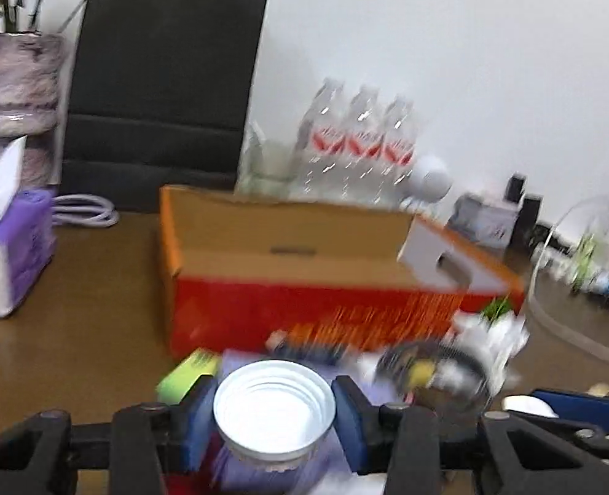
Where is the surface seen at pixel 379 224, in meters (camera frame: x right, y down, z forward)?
(0.098, -0.031, 0.593)

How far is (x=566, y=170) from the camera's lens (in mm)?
916

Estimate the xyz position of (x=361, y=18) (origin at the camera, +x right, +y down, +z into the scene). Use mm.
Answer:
(100, -388, 705)

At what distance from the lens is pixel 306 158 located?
2.398 feet

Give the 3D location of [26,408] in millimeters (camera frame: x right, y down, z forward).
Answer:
(-174, 100, 237)

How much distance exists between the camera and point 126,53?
0.546 meters

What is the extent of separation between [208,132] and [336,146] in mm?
216

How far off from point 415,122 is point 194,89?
1.337ft

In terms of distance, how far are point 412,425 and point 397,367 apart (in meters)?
0.262

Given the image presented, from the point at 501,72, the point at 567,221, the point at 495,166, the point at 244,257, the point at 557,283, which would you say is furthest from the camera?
the point at 567,221

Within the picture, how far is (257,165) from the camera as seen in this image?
2.396 ft

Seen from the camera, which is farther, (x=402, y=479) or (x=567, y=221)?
(x=567, y=221)

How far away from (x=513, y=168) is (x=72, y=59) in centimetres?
84.1

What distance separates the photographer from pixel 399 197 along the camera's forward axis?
31.73 inches

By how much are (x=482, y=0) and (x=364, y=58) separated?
278 mm

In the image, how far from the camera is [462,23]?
2.439 feet

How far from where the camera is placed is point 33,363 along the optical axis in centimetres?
27.7

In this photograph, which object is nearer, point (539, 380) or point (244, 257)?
point (539, 380)

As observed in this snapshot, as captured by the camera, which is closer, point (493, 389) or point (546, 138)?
point (493, 389)

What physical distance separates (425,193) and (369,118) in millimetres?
163

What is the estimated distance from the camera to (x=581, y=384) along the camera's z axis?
1.326ft

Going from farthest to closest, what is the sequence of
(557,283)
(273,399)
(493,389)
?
1. (557,283)
2. (493,389)
3. (273,399)

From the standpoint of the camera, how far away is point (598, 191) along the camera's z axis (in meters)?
0.960
